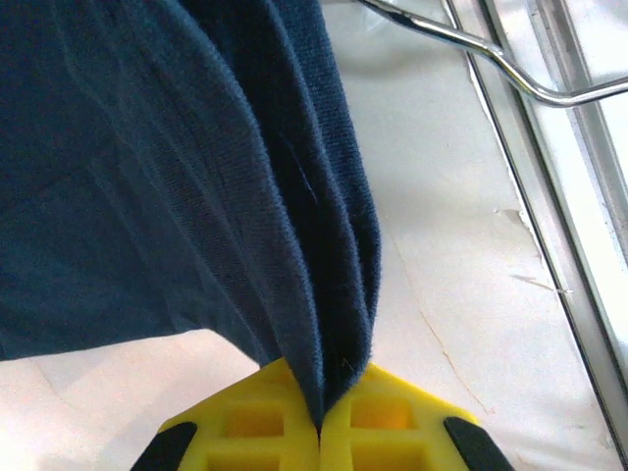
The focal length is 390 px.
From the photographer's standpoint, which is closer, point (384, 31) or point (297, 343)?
point (297, 343)

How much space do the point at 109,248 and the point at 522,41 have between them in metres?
0.242

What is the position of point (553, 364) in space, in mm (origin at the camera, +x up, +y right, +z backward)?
(-56, 104, -166)

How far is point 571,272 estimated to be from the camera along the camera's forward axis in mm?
152

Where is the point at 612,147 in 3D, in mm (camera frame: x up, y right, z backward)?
(30, 102, -131)

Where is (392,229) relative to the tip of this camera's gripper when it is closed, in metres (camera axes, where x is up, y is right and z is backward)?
(0.037, 0.033, -0.079)

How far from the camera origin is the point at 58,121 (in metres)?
0.217

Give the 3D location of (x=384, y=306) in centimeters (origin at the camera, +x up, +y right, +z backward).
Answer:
(-3.5, 3.4, -18.8)

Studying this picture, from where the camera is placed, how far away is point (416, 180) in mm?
162

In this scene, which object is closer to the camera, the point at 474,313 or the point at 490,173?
the point at 490,173

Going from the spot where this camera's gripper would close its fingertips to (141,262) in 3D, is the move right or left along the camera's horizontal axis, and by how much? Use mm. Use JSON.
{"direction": "left", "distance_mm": 108}

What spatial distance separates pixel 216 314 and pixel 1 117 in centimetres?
17.1

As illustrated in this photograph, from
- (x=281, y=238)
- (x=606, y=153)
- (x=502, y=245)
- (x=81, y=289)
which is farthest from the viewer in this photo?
(x=81, y=289)

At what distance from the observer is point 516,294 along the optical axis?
0.533ft

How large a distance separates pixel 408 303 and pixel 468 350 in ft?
0.115

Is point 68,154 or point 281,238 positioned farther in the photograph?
point 68,154

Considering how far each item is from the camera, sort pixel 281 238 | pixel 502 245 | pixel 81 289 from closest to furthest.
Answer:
pixel 281 238 < pixel 502 245 < pixel 81 289

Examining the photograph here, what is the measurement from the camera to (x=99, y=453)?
0.362m

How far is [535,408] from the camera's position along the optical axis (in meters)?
0.177

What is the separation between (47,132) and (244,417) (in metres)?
0.228

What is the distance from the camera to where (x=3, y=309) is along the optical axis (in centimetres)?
29.0

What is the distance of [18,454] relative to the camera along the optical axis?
0.440 m

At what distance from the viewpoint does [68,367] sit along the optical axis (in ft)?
1.072

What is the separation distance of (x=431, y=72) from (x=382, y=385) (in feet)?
0.386

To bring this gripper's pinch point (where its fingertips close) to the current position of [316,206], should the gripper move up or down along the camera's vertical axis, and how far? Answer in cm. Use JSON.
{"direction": "up", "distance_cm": 4.0}

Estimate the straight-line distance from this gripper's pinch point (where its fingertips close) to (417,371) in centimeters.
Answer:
11.7

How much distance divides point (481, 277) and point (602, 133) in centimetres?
6.9
